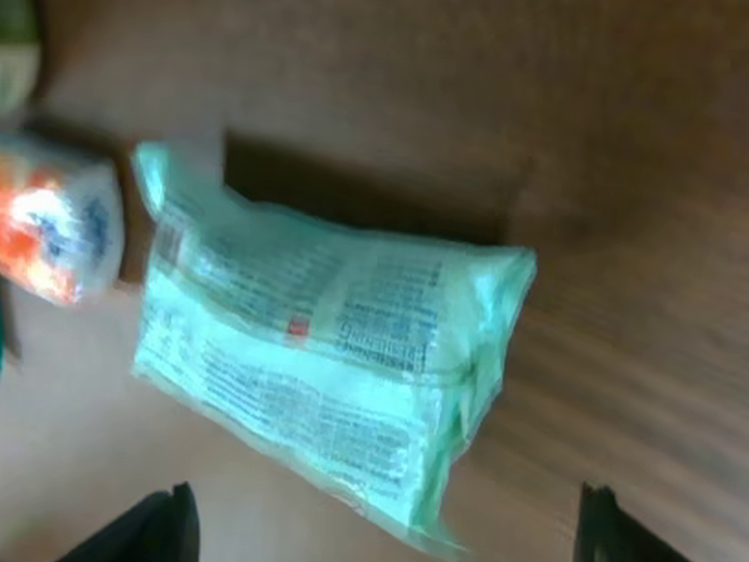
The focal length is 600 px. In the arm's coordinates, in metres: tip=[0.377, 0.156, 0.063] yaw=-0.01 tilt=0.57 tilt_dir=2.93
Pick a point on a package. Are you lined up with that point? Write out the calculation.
Package: pixel (326, 328)
Going straight down, the gripper lands at: (482, 413)
Offset right in the picture ≈ -0.034 m
Offset up in the picture ≈ 0.016 m
Picture right, in the arm's axes = (cos(yaw), sin(yaw)) = (cos(-0.01), sin(-0.01)) = (1.000, -0.010)
Picture up, in the arm's axes = (-sin(yaw), cos(yaw)) = (0.010, 1.000)
Move = offset right × picture right + offset up × picture up = -0.034 × (1.000, -0.010) + 0.016 × (0.010, 1.000) = (-0.034, 0.016) m
New position = tip + move = (0.377, 0.156) + (-0.034, 0.016) = (0.343, 0.172) m
Length of the move = √((-0.034)² + 0.016²) = 0.038 m
Lined up (within 0.02 m)? 0.038 ≥ 0.02, so no
